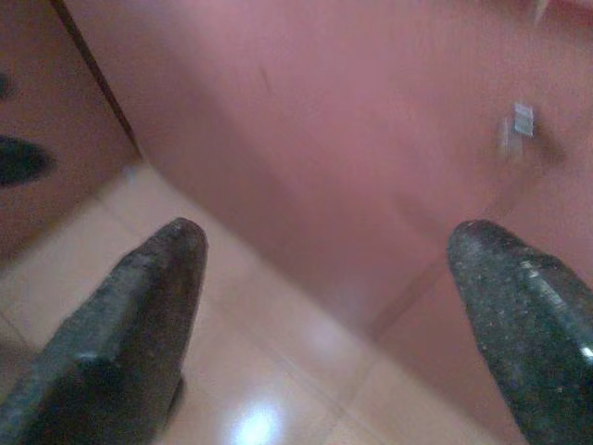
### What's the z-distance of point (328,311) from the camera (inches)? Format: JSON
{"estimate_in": 31.0}

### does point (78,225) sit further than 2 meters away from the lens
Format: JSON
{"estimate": false}

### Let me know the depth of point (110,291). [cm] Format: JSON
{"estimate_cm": 6.4}

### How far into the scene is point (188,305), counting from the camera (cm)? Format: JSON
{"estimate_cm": 8.6}

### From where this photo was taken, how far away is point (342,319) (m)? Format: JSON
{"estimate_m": 0.759}

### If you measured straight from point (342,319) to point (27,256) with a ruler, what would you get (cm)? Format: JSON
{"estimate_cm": 74.7}

